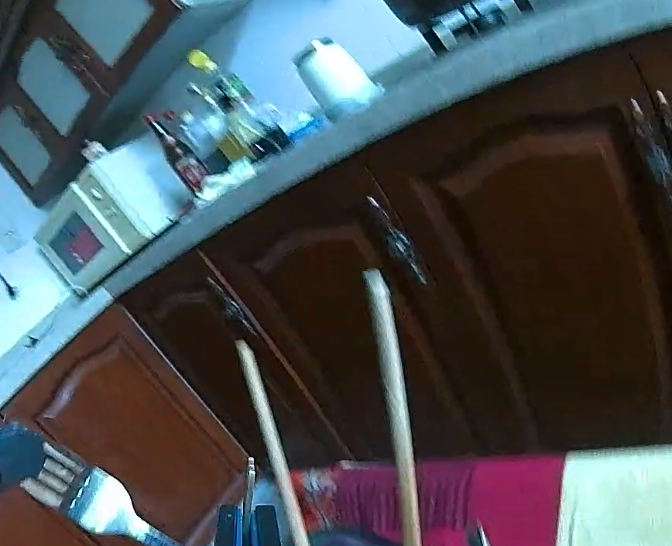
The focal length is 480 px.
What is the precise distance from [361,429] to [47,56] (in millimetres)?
1332

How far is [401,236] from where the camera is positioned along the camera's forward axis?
709mm

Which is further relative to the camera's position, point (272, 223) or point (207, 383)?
point (207, 383)

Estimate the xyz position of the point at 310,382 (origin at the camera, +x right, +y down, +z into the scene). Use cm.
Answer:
(-5.4, 23.2, 99.2)

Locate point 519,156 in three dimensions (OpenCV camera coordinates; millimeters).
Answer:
(233, -157, 565)

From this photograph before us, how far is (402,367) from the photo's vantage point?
0.848 m

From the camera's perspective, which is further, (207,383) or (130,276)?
(207,383)

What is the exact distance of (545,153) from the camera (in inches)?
21.53

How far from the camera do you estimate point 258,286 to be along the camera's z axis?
89.5 centimetres

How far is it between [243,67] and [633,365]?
1178 mm

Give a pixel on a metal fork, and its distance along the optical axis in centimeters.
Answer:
(105, 509), 15.9 centimeters

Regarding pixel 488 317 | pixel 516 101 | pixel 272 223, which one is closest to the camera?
pixel 516 101

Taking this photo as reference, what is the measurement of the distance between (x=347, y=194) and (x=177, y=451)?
844 mm

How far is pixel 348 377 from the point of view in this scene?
0.928m

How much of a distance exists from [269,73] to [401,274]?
0.801 m

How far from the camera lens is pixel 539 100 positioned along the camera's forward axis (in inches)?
20.25

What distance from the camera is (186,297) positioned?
1.006 meters

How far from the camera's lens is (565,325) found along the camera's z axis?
2.145 feet
